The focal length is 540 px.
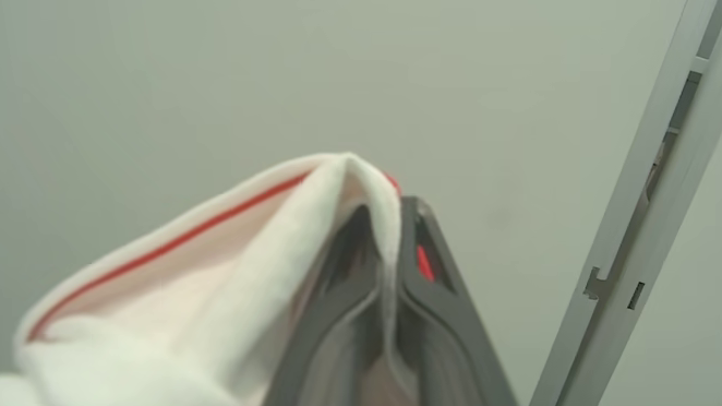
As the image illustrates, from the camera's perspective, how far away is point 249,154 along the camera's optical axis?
0.639 m

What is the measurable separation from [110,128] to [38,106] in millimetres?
95

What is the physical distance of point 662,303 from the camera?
24.33 inches

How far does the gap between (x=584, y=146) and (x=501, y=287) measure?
0.189m

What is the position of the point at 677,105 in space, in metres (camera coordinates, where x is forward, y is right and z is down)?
(0.579, 0.350, -0.108)

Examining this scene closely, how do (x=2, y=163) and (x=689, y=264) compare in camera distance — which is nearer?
(x=689, y=264)

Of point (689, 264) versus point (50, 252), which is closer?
point (689, 264)

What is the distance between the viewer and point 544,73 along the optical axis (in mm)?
583

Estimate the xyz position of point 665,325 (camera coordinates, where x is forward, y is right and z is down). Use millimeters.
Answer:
(623, 364, 146)

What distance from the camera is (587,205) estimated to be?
1.990 ft

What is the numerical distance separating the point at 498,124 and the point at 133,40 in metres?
0.434

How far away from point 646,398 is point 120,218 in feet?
2.274

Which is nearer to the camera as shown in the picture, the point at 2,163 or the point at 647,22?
the point at 647,22

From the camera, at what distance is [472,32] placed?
1.911ft

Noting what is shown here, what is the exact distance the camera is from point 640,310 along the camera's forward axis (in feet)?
2.045

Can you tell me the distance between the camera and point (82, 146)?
661 millimetres

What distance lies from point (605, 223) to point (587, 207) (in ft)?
0.095

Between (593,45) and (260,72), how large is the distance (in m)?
0.371

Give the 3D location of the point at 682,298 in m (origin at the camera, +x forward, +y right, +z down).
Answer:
(0.613, 0.378, 0.112)

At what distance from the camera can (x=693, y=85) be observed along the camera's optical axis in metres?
0.572

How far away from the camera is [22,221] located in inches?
27.15
